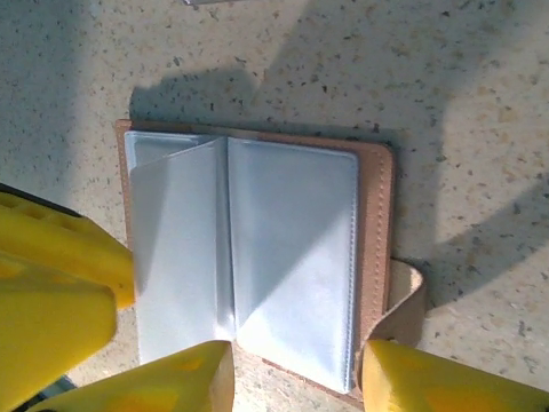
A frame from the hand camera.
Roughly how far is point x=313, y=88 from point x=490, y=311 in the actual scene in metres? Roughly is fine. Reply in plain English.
Roughly 0.10 meters in a straight line.
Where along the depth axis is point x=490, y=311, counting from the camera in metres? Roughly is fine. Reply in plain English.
Estimated at 0.14 meters.
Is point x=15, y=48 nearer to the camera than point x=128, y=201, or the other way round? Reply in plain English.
Closer: point x=128, y=201
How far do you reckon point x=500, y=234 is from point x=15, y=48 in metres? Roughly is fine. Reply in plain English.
Looks like 0.32 meters.
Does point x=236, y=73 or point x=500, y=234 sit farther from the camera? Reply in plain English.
Point x=236, y=73 lies farther out.
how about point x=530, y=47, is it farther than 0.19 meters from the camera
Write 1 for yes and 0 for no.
0
